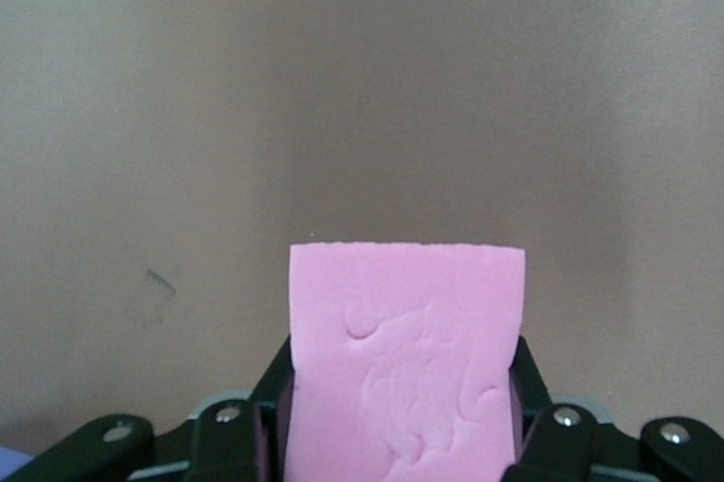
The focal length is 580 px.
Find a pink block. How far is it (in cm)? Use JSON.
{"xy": [403, 330], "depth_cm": 13.9}
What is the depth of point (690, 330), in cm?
21.8
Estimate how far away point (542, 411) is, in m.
0.119
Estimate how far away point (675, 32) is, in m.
0.246
